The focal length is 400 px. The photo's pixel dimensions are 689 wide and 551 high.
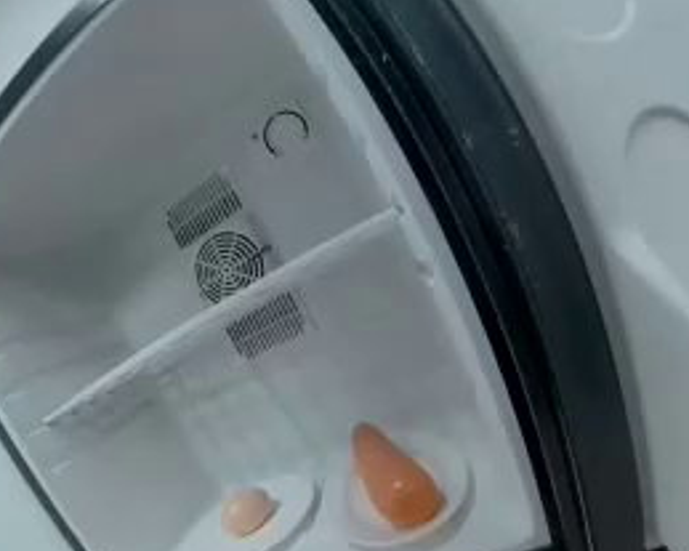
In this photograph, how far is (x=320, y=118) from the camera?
40.9 cm

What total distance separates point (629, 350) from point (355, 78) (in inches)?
6.65

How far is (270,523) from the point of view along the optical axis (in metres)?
0.33

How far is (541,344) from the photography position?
0.15 metres

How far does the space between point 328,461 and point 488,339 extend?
303mm

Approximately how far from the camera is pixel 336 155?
0.41 m

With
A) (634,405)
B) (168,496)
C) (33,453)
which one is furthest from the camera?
(168,496)

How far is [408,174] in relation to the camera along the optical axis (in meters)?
0.21

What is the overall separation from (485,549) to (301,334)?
285 mm

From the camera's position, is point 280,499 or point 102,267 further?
point 102,267

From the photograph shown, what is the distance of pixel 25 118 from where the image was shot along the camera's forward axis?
0.793 feet

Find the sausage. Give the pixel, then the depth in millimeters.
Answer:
(397,480), 257 millimeters

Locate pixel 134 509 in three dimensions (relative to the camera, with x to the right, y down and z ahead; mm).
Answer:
(-218, 236, 331)

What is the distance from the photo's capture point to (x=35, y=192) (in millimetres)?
311

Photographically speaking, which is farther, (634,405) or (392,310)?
(392,310)

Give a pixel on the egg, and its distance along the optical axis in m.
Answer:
(248, 509), 0.339 m

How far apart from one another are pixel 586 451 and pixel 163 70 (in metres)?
0.36

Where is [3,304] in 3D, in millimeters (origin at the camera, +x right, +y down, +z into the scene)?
(-334, 7, 321)

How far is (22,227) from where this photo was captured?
0.33m
